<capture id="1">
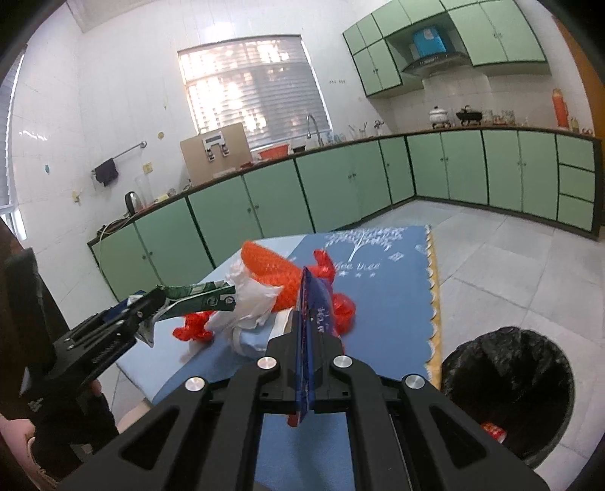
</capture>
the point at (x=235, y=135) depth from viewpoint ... 1.7 m
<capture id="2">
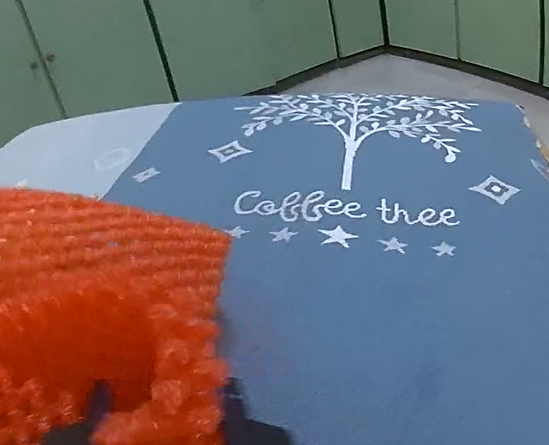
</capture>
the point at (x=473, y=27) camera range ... 1.9 m
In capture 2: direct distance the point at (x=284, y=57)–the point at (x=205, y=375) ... 2.0 m
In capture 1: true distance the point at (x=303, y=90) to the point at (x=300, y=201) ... 1.4 m
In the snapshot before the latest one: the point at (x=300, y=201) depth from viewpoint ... 1.9 m
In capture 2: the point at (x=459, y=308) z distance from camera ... 0.2 m
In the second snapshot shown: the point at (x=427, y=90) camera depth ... 1.8 m
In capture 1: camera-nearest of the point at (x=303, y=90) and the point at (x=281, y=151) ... the point at (x=281, y=151)
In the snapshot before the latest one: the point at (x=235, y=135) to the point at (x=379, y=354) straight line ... 2.0 m
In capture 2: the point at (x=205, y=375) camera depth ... 0.1 m
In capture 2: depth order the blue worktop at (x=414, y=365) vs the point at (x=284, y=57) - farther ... the point at (x=284, y=57)
